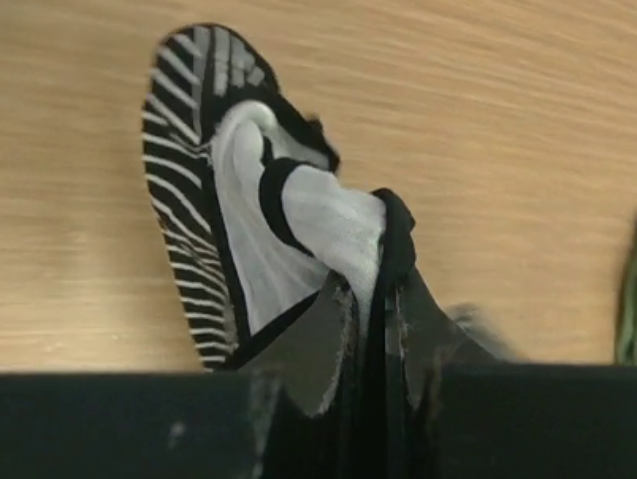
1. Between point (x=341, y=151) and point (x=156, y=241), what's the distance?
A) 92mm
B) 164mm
B)
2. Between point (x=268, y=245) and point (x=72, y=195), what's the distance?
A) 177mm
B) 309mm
B)
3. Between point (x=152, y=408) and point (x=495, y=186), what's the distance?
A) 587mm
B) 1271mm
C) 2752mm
A)
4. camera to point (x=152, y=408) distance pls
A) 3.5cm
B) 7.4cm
A)
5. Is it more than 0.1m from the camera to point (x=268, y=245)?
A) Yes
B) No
A)
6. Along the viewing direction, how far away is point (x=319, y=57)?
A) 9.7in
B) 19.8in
B)
